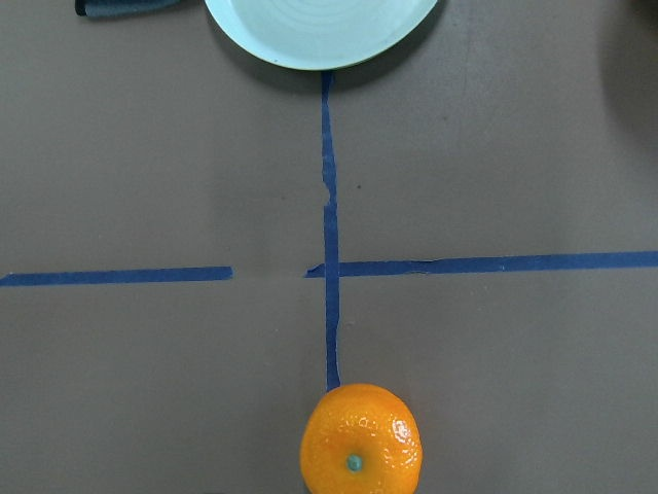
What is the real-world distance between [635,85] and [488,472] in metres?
0.27

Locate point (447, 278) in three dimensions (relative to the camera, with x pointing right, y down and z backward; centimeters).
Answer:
(7.9, 2.2, -32.1)

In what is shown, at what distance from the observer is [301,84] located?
347 mm

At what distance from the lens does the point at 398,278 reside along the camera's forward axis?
0.33m

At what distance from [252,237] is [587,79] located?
0.828 feet

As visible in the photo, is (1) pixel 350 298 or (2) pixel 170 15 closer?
(1) pixel 350 298

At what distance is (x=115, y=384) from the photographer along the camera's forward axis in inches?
13.91

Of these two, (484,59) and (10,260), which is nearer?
(484,59)

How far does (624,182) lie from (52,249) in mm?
414

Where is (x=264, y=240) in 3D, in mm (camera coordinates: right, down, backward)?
(-47, -4, -343)

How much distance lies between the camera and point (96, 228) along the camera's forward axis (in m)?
0.36

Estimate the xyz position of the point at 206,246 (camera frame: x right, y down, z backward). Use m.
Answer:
(-0.091, 0.001, -0.350)

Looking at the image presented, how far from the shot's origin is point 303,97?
34.6 cm

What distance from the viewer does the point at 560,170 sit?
1.032ft

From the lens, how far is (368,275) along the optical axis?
1.080ft

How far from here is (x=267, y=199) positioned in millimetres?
345

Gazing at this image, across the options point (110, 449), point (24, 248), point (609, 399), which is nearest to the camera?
point (609, 399)

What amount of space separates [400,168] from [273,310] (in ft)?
0.44

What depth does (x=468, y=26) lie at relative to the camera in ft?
1.09

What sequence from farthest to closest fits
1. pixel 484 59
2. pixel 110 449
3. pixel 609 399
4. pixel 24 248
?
pixel 24 248 > pixel 110 449 > pixel 484 59 > pixel 609 399

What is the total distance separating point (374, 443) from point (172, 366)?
0.537ft

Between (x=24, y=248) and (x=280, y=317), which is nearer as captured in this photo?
(x=280, y=317)

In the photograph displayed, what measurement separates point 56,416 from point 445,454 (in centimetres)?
28.7
